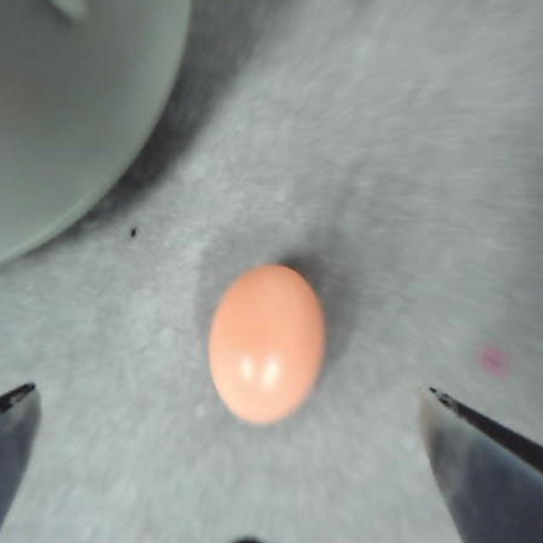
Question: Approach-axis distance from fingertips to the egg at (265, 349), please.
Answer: The egg at (265, 349) is 6.0 cm ahead.

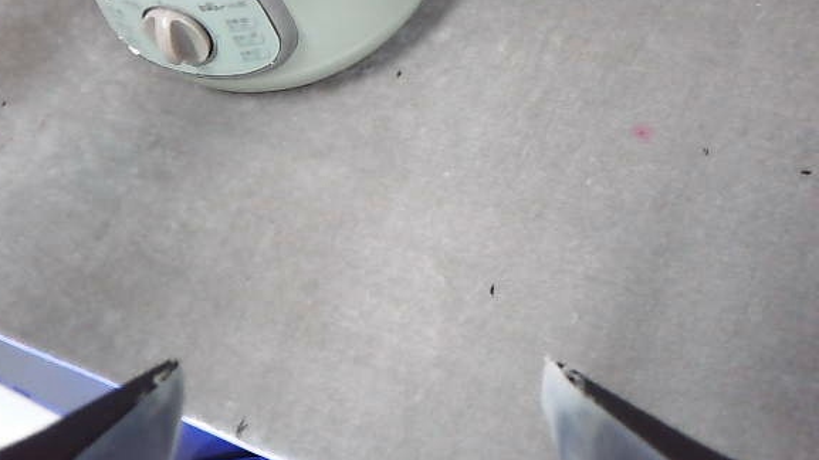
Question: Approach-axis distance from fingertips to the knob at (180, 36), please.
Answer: The knob at (180, 36) is 26.0 cm ahead.

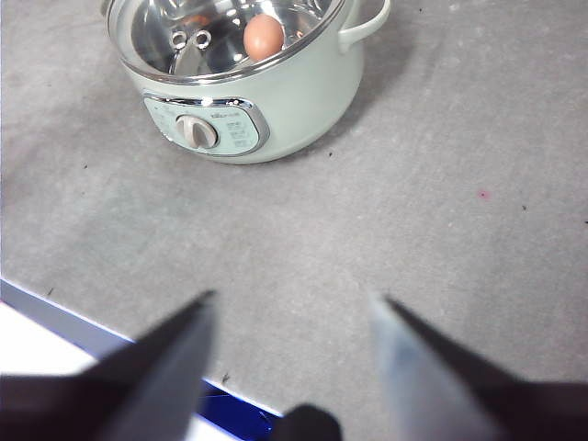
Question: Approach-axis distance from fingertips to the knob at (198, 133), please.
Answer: The knob at (198, 133) is 26.8 cm ahead.

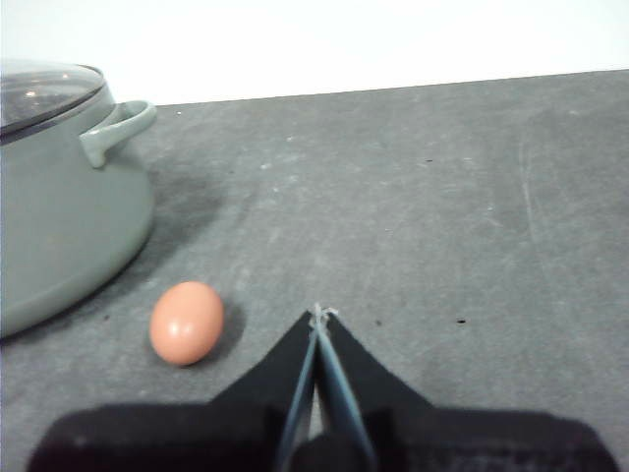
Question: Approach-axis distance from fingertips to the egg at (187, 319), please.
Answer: The egg at (187, 319) is 11.2 cm ahead.

